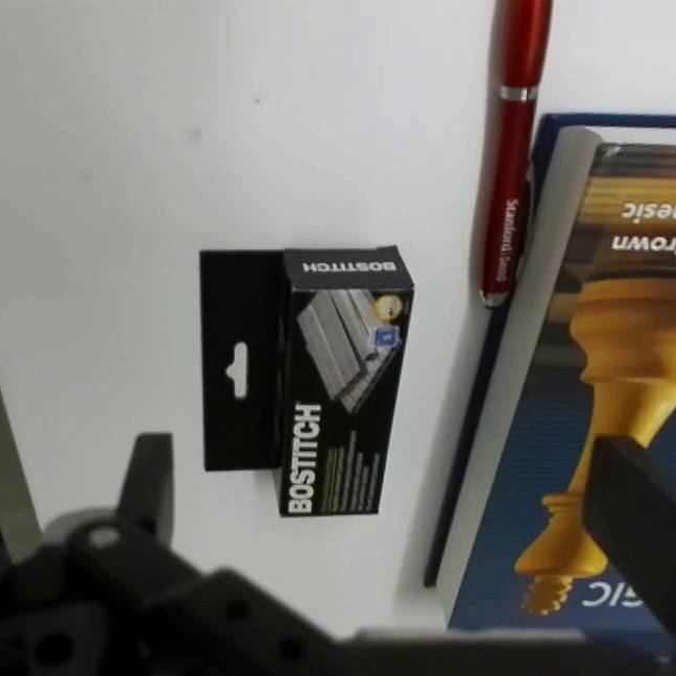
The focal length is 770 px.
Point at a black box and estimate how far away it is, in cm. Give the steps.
Position in the image: (307, 430)
Edge pixels: (204, 384), (398, 380)
Size in pixels = sqrt((398 - 204)^2 + (384 - 380)^2) = 194 px
Real size: about 7.8 cm
Depth = focal length * real size / size in pixels = 770 * 7.8 / 194 = 31.0 cm
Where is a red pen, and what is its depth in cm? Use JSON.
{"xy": [506, 237], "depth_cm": 27.3}
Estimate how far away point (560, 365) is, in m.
0.269
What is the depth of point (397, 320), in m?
0.273
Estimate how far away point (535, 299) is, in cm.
26.8
